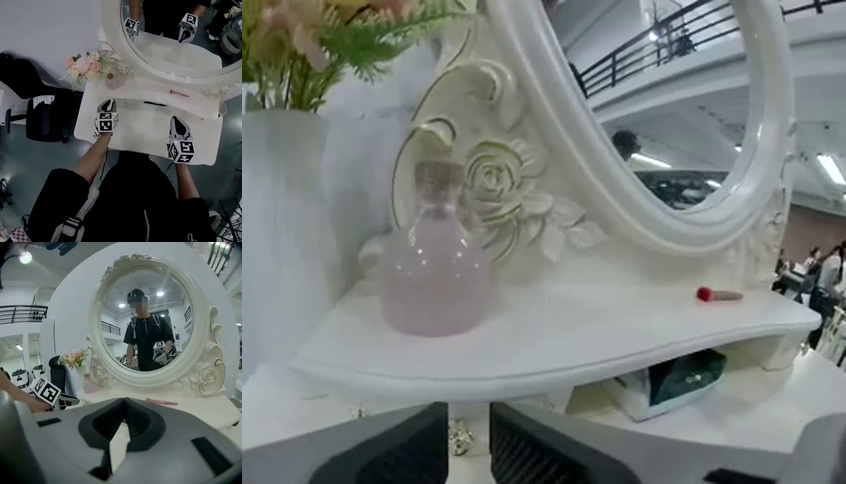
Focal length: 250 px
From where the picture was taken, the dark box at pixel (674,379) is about 231 mm away.
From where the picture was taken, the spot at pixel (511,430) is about 74 mm away.
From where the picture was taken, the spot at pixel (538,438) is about 62 mm away.
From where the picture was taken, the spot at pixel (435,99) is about 191 mm away.
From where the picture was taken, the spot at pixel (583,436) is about 64 mm away.
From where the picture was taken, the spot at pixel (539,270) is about 262 mm away.
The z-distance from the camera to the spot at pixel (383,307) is 137 mm.
